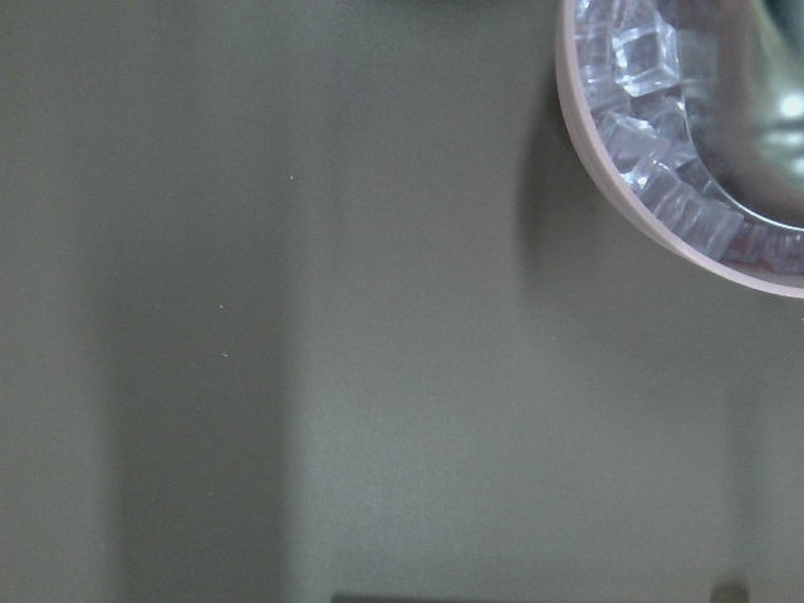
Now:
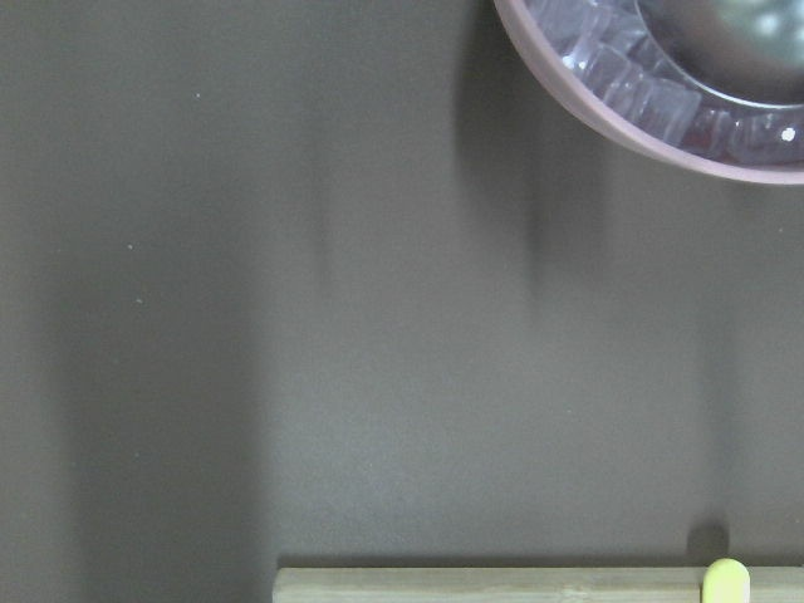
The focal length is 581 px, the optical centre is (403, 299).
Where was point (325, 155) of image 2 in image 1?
[399, 233]
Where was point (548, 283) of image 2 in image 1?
[592, 356]
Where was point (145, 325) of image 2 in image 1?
[227, 376]
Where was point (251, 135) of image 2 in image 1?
[335, 212]
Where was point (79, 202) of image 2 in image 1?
[178, 263]
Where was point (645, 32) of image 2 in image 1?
[695, 157]
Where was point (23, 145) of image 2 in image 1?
[132, 210]
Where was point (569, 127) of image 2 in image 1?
[617, 219]
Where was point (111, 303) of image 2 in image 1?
[198, 354]
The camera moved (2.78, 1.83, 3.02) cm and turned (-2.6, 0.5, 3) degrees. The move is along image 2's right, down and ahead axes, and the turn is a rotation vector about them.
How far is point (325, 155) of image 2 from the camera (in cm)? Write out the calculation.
In image 1: (399, 233)
Lens distortion: small
With the camera's turn undone = (399, 233) rotated by (2.6, -0.5, -3) degrees = (390, 207)
Disparity in x = 390 − 325 = 65 px
Pixels from centre = 390 − 403 = -13 px
Depth = (focal length × move right − pixels from centre × move ahead) / disparity = (581 × 2.78 − (-13) × 3.02) / 65 = (1615.18 − (-39.26)) / 65 = 1654.44 / 65 = 25.5 cm
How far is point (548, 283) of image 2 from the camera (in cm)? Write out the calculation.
In image 1: (592, 356)
Lens distortion: small
With the camera's turn undone = (592, 356) rotated by (2.6, -0.5, -3) degrees = (588, 320)
Disparity in x = 588 − 548 = 40 px
Pixels from centre = 588 − 403 = 185 px
Depth = (focal length × move right − pixels from centre × move ahead) / disparity = (581 × 2.78 − 185 × 3.02) / 40 = (1615.18 − 558.7) / 40 = 1056.48 / 40 = 26.4 cm
